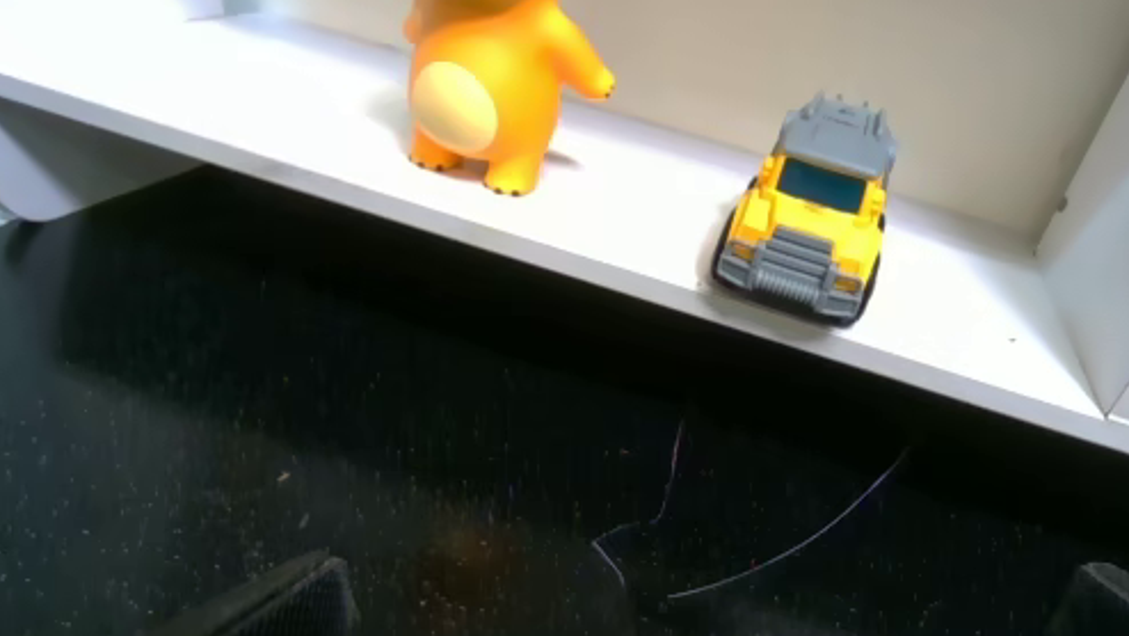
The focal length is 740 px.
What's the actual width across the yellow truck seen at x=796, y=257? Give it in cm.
5.1cm
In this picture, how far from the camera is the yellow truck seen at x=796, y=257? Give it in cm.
26.6cm
